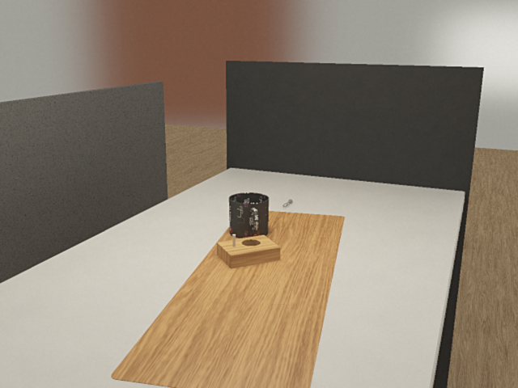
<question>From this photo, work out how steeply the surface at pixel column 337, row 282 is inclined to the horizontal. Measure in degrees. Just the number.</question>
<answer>0</answer>
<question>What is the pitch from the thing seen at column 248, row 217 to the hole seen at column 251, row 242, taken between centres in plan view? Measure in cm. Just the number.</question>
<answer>11.0</answer>
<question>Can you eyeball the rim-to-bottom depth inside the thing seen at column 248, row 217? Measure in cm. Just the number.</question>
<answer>6.3</answer>
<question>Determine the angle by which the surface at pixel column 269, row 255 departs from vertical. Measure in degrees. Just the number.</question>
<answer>0</answer>
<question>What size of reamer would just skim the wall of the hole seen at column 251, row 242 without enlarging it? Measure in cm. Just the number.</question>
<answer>3.1</answer>
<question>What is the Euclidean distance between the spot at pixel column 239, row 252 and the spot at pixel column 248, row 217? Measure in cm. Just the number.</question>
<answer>11.9</answer>
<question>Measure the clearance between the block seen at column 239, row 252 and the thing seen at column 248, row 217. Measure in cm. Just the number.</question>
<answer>1.6</answer>
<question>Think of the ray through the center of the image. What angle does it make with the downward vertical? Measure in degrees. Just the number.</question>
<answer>74</answer>
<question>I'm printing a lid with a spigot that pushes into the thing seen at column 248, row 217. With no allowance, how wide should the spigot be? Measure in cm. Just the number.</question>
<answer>7.0</answer>
